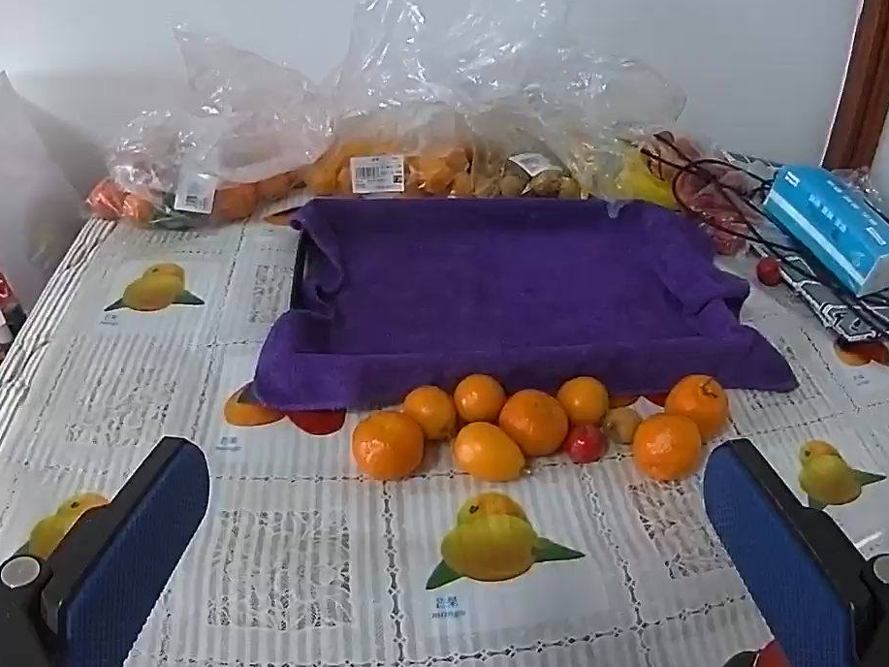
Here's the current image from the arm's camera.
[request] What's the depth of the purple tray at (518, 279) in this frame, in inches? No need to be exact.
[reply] Depth: 20 inches.
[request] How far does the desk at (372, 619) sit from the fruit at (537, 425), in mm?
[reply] Around 147 millimetres.
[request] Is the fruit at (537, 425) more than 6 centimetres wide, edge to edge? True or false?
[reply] False.
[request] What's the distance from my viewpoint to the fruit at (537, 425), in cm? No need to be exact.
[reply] The depth is 34 centimetres.
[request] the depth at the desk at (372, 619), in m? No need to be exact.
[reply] I'd estimate 0.26 metres.
